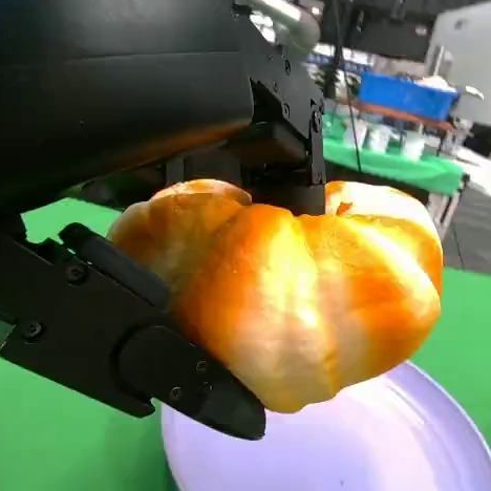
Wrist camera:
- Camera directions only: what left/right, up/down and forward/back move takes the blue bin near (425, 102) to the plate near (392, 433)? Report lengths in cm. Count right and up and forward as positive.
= -33.0, -48.0, -77.6
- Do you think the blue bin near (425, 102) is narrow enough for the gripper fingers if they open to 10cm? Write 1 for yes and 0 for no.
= 1
